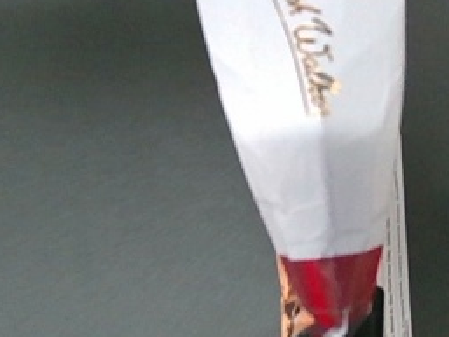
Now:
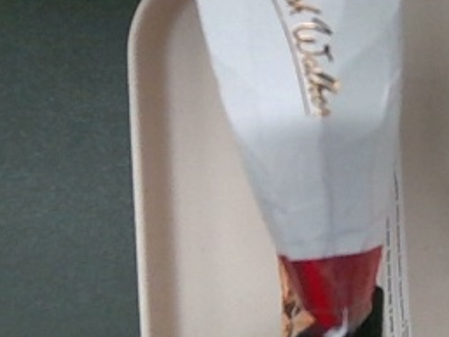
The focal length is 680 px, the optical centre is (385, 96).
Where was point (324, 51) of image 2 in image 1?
moved
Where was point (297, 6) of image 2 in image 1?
moved
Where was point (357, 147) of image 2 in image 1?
moved
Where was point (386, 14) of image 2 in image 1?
moved
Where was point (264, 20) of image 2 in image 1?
moved
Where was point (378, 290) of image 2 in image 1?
on the gripper
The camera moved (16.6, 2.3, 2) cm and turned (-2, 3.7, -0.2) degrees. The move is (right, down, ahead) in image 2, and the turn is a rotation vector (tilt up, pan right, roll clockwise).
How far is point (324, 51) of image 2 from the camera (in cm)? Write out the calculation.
In image 1: it moved, so can't triangulate
Depth ≈ 10.9 cm
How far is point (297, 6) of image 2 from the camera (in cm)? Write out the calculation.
In image 1: it moved, so can't triangulate
Depth ≈ 10.9 cm
